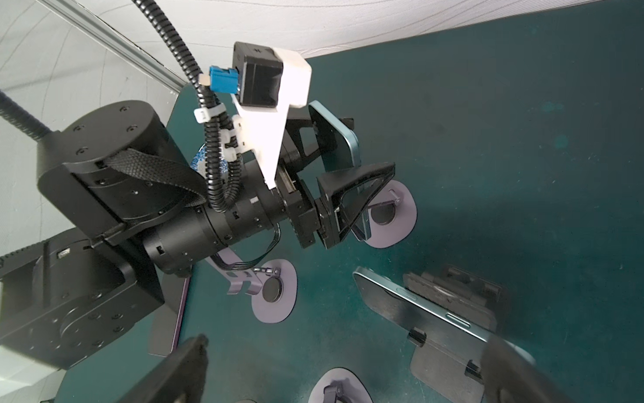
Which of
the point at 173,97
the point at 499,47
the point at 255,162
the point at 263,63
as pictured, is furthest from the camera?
the point at 173,97

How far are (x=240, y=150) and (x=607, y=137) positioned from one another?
355 millimetres

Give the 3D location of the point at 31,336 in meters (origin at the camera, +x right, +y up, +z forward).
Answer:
(-0.175, -0.075, 0.196)

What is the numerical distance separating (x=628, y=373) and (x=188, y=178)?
367 millimetres

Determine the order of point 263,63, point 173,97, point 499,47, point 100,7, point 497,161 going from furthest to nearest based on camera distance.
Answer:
point 173,97
point 100,7
point 499,47
point 497,161
point 263,63

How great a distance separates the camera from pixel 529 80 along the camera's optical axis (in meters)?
0.332

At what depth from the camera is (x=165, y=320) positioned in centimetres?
54.4

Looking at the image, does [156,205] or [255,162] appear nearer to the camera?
[156,205]

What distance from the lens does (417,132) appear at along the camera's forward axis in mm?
394

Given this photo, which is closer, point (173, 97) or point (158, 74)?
point (158, 74)

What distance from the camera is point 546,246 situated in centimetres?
28.0

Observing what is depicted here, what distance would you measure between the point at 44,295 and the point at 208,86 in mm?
159

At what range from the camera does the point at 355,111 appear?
0.466m

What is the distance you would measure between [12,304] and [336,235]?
215 millimetres

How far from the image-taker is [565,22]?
0.328 metres

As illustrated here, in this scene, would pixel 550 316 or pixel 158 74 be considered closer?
pixel 550 316

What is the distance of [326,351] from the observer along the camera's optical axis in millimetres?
374

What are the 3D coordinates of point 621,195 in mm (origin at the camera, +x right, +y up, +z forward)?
(284, 5, 257)

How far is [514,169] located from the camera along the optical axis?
0.315 metres

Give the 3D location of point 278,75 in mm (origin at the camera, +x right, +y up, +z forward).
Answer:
(-25, 71, 174)

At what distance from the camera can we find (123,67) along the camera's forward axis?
73.5 centimetres

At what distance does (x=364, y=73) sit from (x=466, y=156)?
0.225 metres

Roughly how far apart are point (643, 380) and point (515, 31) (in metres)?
0.372
